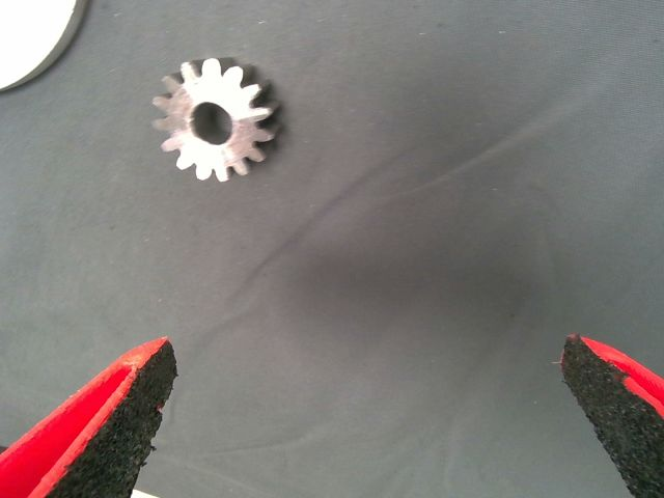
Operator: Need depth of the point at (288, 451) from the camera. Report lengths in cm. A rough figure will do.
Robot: 25 cm from the camera.
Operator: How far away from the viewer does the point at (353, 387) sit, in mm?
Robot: I'd estimate 223 mm.
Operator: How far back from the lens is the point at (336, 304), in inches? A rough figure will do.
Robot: It's about 8 in away.
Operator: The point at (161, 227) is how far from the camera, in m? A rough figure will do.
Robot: I'd say 0.18 m.
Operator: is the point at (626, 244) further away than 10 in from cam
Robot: nope
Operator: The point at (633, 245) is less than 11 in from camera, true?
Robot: yep
